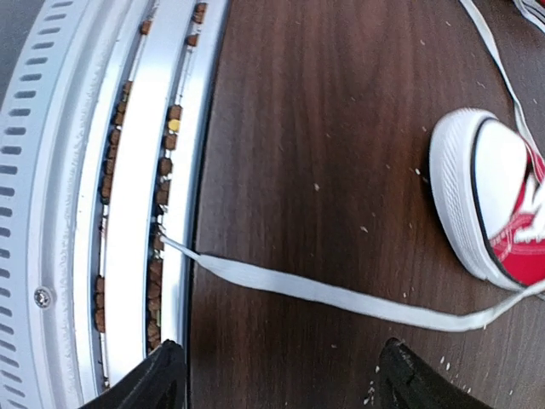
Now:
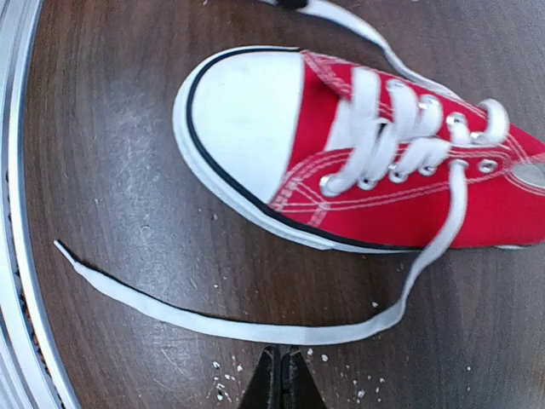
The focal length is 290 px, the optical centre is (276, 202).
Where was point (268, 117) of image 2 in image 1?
[508, 175]
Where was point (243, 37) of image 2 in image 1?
[449, 89]
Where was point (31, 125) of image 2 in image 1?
[232, 67]
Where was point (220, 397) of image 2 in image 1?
[365, 401]
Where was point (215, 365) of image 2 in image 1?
[377, 368]
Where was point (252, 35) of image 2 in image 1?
[454, 91]
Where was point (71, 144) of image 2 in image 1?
[294, 113]
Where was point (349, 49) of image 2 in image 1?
hidden
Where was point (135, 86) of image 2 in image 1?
[370, 89]
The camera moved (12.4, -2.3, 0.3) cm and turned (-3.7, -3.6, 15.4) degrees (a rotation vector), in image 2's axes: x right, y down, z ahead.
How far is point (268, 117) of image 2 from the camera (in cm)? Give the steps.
Match in image 1: (508, 175)
Lens distortion: too large to triangulate
Estimated depth ≈ 10.6 cm
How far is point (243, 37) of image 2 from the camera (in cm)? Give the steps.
Match in image 1: (449, 89)
Lens distortion: too large to triangulate
Estimated depth ≈ 15.1 cm
